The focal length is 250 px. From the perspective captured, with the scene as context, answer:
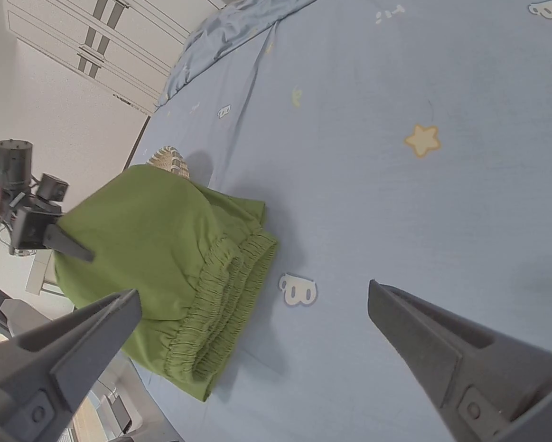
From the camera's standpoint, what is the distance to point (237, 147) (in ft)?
1.44

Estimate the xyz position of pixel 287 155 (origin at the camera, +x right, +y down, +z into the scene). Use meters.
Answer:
(0.017, -0.093, 0.343)

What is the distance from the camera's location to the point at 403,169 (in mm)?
227

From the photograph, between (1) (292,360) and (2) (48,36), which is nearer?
(1) (292,360)

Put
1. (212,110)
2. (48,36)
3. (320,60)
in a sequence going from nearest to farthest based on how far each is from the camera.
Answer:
1. (320,60)
2. (212,110)
3. (48,36)

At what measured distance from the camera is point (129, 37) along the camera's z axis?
1175 mm

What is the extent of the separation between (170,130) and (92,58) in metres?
1.59

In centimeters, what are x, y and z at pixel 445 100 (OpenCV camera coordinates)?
(17.9, -11.3, 20.8)

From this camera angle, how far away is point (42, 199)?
240 millimetres

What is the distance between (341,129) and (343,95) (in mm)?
56

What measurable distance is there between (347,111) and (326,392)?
31.0 cm

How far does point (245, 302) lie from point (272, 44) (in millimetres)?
554

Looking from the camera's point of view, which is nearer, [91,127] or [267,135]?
[267,135]

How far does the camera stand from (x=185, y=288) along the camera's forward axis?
0.856ft

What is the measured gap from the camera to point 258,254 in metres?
0.28

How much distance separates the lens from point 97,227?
0.833 ft

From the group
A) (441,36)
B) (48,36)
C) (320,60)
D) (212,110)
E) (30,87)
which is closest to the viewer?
(441,36)

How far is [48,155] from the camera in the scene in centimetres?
197.3

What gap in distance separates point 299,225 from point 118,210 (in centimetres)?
22.1

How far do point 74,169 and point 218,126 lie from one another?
8.874ft

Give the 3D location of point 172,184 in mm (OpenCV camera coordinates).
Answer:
(-130, -44, 290)

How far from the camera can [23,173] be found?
233 millimetres

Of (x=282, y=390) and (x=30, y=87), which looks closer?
(x=282, y=390)
